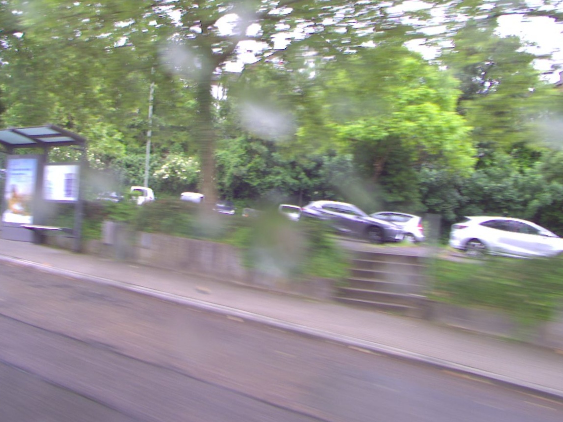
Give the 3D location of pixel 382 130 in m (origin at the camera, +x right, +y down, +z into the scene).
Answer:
(4.63, -3.58, 23.29)

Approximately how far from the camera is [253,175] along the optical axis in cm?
3871

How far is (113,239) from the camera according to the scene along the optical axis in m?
11.1

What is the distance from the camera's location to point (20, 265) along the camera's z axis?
9864mm

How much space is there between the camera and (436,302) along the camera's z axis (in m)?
8.42

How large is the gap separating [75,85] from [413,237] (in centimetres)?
1666

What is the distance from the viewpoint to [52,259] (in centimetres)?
1059

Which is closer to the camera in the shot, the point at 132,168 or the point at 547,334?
the point at 547,334

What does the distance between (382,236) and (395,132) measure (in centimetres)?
573

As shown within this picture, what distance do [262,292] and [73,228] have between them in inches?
246

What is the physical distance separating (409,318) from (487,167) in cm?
4004

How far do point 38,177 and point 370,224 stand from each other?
12561 millimetres

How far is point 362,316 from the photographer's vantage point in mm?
8429

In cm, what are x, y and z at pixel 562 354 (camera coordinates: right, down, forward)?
(398, 197, 739)

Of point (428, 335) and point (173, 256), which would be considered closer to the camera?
point (428, 335)

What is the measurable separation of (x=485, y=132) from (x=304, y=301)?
746cm

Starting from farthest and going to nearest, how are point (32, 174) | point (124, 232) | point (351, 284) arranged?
point (32, 174)
point (124, 232)
point (351, 284)

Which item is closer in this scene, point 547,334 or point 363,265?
point 547,334

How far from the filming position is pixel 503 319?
799 centimetres

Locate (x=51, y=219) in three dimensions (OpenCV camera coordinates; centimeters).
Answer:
(-654, 24, 1324)

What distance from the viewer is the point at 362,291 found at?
9.28 m

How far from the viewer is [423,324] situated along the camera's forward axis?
27.0 ft

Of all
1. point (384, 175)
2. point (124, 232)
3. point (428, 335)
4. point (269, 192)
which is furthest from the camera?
point (269, 192)
